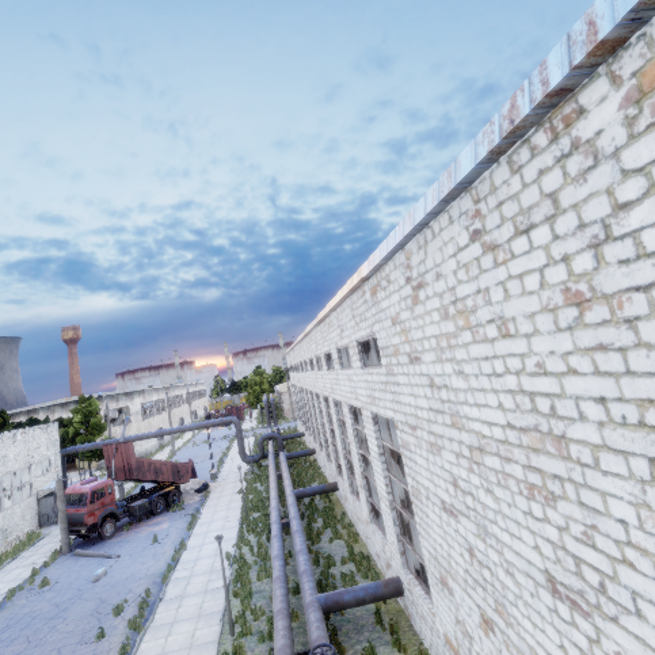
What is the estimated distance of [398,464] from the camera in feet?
53.8

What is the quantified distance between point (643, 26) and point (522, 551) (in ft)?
22.6

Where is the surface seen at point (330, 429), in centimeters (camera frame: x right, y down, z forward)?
(4, 644, 2899)

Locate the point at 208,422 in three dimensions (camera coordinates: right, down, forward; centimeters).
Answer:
(-1185, 911, 4276)

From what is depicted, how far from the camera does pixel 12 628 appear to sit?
19461 mm

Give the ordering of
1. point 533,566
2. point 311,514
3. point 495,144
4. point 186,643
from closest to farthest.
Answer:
1. point 495,144
2. point 533,566
3. point 186,643
4. point 311,514

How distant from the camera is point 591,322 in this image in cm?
474

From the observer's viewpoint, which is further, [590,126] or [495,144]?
[495,144]

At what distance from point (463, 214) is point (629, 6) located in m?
3.63

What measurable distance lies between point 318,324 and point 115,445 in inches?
762

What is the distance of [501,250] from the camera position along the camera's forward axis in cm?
601

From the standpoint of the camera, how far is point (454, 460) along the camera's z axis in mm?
9117

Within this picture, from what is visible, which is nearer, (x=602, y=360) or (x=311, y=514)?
(x=602, y=360)

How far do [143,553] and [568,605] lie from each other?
25.9 meters

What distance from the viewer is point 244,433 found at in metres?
73.1

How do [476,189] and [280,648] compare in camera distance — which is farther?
[280,648]

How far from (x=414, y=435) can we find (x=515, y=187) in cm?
744

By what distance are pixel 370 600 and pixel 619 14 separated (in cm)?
1689

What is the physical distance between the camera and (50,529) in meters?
34.4

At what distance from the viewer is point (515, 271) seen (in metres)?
5.79

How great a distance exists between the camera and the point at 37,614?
2038cm

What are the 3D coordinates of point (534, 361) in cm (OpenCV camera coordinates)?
(262, 40, 584)

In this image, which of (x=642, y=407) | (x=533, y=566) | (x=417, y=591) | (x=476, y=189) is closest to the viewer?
(x=642, y=407)
